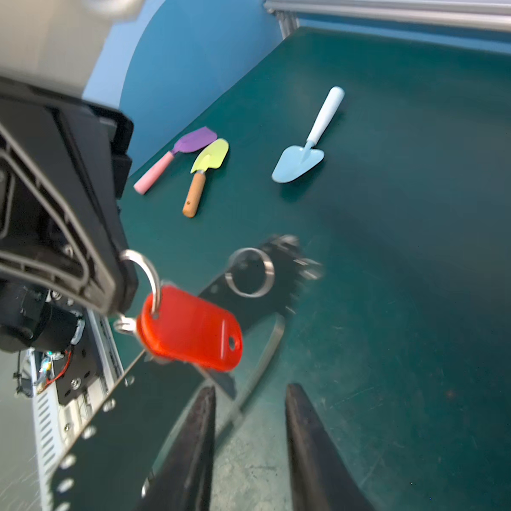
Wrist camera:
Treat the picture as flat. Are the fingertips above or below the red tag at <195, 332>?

below

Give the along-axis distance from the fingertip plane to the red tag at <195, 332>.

1.9 centimeters

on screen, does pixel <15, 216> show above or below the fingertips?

above

